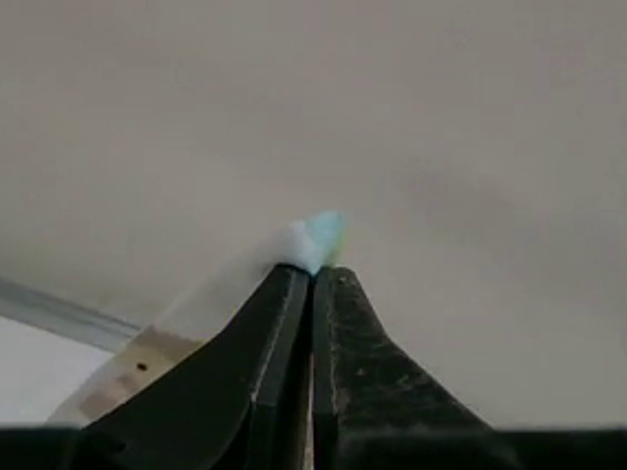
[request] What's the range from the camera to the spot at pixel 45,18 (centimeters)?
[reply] 59.9 centimeters.
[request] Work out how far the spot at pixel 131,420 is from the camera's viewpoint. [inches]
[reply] 3.3 inches.
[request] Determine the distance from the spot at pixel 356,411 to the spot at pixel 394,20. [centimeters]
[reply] 54.2 centimeters.
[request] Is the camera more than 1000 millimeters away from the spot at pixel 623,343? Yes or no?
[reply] No.
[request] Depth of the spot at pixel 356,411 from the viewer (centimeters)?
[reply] 8.3 centimeters.
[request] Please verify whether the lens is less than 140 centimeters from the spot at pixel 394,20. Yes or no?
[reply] Yes.
